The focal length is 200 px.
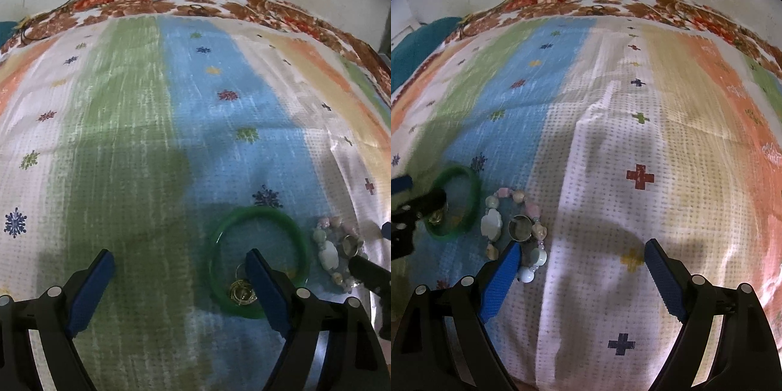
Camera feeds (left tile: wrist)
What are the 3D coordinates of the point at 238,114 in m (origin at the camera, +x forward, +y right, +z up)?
(0.169, 0.040, 0.074)

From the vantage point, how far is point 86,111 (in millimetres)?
153

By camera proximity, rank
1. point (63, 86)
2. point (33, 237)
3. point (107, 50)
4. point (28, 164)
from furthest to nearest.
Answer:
point (107, 50)
point (63, 86)
point (28, 164)
point (33, 237)

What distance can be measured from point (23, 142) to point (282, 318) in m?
0.230

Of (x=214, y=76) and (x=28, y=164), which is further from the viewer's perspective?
(x=214, y=76)

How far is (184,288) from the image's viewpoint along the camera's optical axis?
10.4 cm

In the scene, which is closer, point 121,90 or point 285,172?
point 285,172

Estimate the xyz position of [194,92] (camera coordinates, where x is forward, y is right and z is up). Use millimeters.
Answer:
(177, 1, 101)

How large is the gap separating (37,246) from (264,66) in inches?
12.70

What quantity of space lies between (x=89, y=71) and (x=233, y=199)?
8.72 inches

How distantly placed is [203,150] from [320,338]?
0.169 meters

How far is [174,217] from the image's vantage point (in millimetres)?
123

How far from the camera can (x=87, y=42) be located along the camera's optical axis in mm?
221

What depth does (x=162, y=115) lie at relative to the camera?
159mm

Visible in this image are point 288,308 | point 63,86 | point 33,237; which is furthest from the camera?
point 63,86

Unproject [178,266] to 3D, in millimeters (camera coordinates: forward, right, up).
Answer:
(110, -10, -41)

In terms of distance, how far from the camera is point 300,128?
0.170 meters

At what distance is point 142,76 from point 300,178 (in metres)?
0.186

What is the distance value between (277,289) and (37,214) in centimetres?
15.2

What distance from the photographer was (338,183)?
5.83 inches

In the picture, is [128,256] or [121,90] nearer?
[128,256]

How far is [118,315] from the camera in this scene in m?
0.090

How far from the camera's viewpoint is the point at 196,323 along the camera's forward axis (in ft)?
0.311
